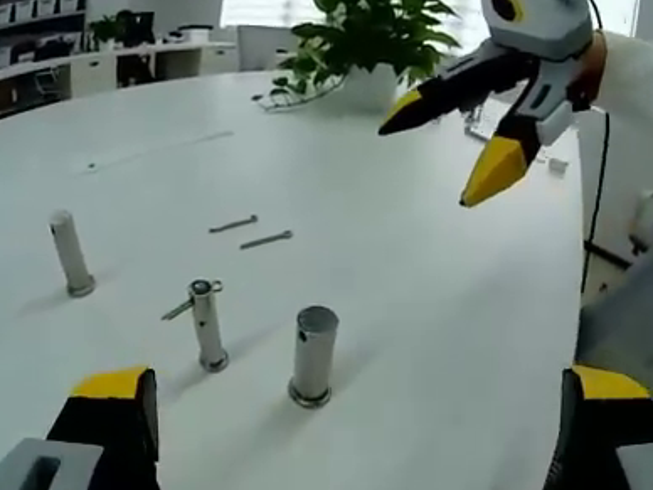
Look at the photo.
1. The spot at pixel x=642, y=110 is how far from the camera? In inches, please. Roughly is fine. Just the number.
7
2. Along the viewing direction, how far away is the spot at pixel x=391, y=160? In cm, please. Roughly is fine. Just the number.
56
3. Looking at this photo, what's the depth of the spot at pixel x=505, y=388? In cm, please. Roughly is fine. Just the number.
21
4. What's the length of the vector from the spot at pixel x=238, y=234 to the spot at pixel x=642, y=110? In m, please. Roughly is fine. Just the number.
0.37
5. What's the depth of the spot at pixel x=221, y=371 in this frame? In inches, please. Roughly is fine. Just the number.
8
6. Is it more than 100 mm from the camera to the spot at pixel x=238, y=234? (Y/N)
Y
